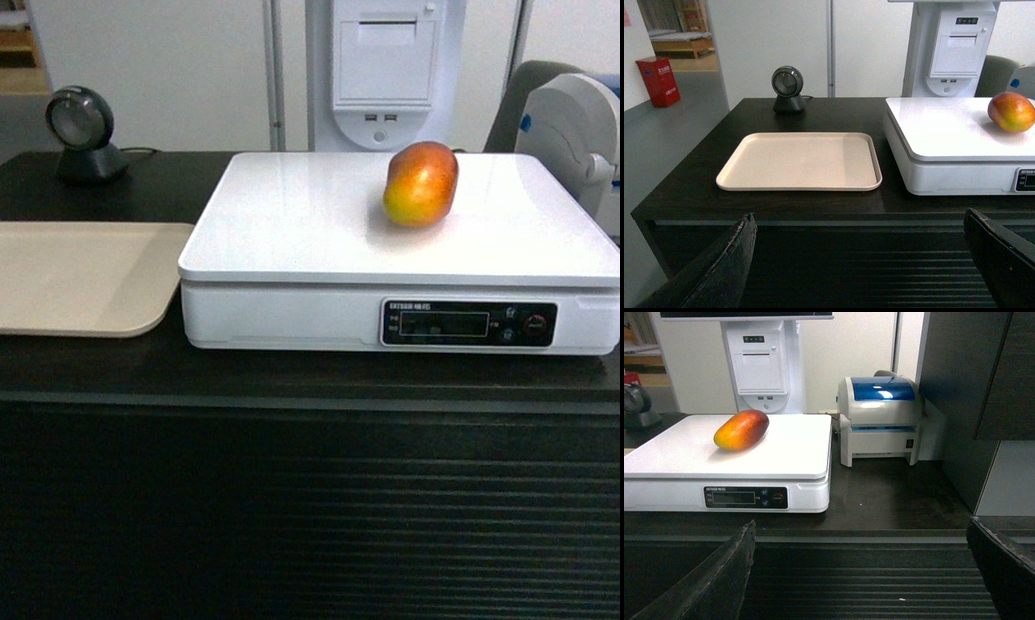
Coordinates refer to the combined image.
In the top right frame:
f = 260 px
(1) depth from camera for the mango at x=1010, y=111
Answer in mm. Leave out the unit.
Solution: 422
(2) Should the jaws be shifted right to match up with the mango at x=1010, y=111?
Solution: Yes.
